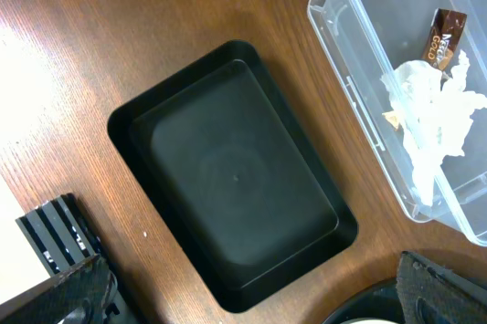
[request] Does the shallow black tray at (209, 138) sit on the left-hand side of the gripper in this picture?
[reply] Yes
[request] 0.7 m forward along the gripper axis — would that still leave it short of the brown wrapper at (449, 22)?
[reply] No
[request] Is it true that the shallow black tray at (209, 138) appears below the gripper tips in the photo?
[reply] No
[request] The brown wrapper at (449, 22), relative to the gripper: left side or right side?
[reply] Right
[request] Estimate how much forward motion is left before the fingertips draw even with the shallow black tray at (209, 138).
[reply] 26.9 cm
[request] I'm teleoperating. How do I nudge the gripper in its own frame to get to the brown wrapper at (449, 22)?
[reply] Right: 23.4 cm; up: 7.1 cm; forward: 32.4 cm
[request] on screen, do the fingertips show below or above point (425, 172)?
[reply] Below
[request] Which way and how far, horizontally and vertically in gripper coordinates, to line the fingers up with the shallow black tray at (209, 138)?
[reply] Left: 5.6 cm; down: 5.8 cm
